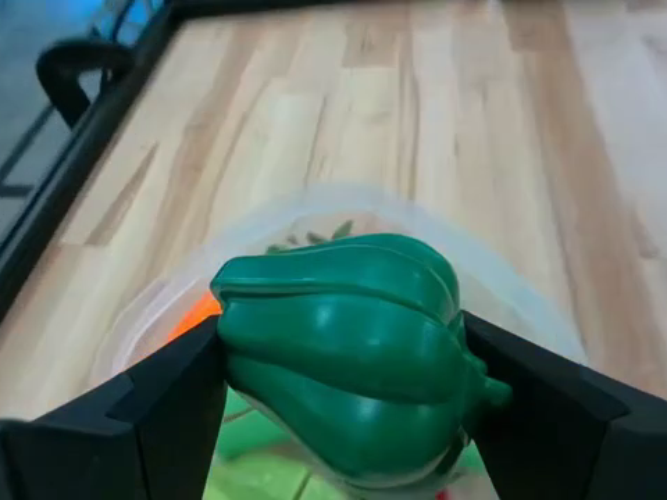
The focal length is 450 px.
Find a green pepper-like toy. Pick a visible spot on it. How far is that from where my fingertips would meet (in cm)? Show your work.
Where the fingertips would meet: at (336, 333), depth ≈ 11.0 cm
Green pepper-like toy: at (339, 349), depth ≈ 8.0 cm
Ahead = object depth - fingertip depth = 8.0 - 11.0 = -3.0 cm
Right of the fingertips ≈ -0.2 cm
Down from the fingertips ≈ -0.2 cm
Straight-line distance = sqrt(ahead^2 + right^2 + down^2) = sqrt((-3.0)^2 + (-0.2)^2 + (-0.2)^2) = 3.0 cm
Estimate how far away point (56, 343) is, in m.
0.262
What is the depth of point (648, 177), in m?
0.254
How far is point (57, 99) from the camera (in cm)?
41.5
